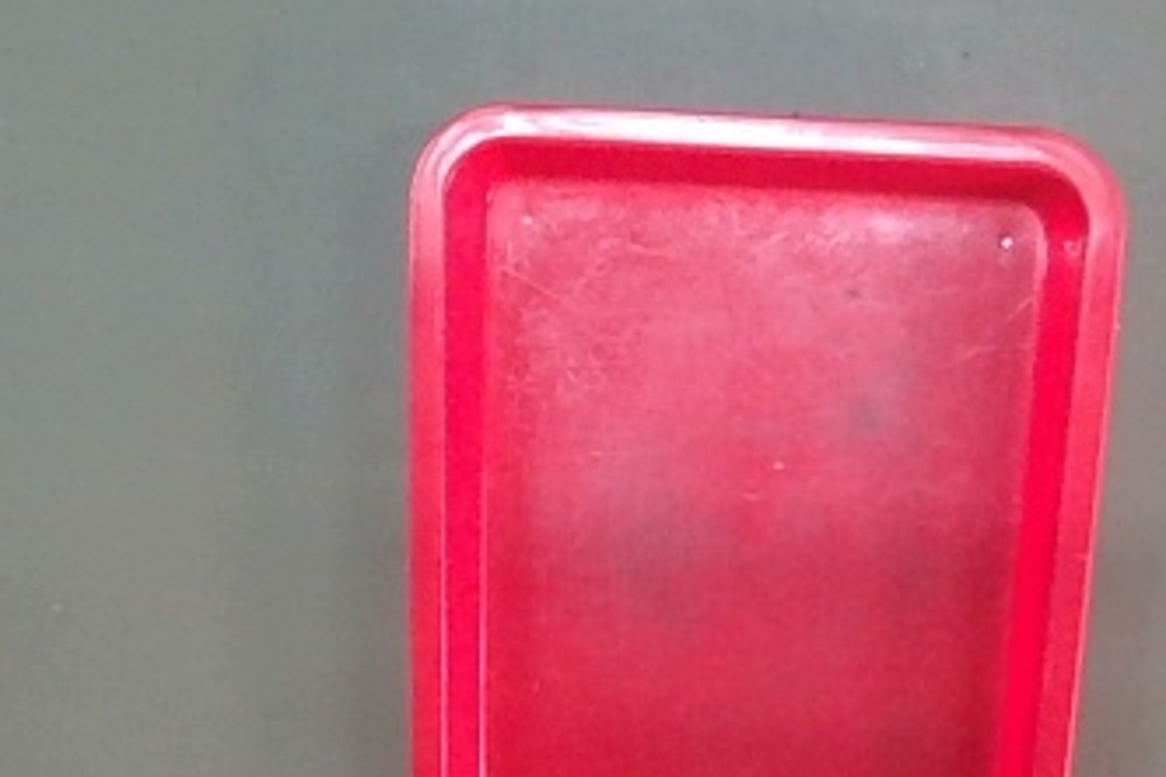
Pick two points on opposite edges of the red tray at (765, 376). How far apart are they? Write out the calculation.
Physical span ≈ 26.4 cm
Opposite edges: (413, 518), (1091, 552)
Apparent span = √((1091 - 413)² + (552 - 518)²) = 679 px
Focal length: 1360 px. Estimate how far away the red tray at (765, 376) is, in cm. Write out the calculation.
Depth = focal length · physical span / apparent span = 1360 · 26.4 / 679 = 52.9 cm
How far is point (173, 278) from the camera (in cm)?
53.9
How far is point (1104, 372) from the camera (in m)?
0.509
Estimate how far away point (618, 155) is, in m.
0.511
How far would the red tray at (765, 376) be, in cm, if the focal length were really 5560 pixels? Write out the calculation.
Depth = focal length · physical span / apparent span = 5560 · 26.4 / 679 = 216.2 cm
